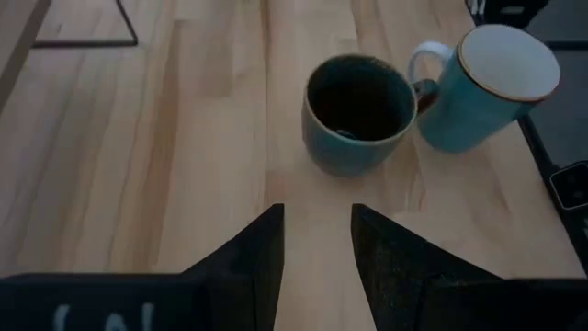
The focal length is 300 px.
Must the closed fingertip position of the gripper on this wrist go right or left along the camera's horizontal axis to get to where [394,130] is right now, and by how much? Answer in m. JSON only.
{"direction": "right", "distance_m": 0.084}

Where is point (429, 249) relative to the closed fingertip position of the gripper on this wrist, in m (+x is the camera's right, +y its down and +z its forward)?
(0.022, 0.000, -0.039)

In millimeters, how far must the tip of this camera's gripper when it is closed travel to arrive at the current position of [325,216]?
224

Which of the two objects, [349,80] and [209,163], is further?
[209,163]

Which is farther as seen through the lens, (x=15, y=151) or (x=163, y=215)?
(x=15, y=151)

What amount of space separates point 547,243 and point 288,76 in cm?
36.8

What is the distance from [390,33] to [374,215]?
0.44 metres

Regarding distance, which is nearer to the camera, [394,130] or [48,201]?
[394,130]

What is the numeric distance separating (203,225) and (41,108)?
27.2cm

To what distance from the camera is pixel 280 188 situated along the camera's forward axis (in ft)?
1.12

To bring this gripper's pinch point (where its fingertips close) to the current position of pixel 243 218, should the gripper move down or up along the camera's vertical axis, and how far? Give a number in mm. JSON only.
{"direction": "down", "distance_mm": 35}

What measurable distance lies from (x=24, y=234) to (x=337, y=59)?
14.51 inches

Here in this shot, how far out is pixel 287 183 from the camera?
1.133ft

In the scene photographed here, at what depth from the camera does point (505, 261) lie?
0.32 metres

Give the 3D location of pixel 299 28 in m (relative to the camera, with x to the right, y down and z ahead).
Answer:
(0.006, -0.215, 0.455)

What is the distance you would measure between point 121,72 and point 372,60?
1.112ft

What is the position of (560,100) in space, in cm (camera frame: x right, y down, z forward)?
(36.9, -9.4, 41.0)

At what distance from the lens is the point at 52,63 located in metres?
0.41

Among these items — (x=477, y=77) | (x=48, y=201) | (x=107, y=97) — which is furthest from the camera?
(x=107, y=97)

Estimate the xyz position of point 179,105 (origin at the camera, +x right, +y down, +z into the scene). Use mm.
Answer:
(-152, -82, 387)

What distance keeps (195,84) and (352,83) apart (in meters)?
0.22

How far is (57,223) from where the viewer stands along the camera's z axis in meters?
0.32

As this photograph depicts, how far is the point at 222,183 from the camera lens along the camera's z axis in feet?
1.12

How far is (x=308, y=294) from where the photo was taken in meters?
0.29

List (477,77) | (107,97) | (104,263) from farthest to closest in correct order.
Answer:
(107,97) → (104,263) → (477,77)

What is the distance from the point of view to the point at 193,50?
1.408ft

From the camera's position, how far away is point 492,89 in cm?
26.4
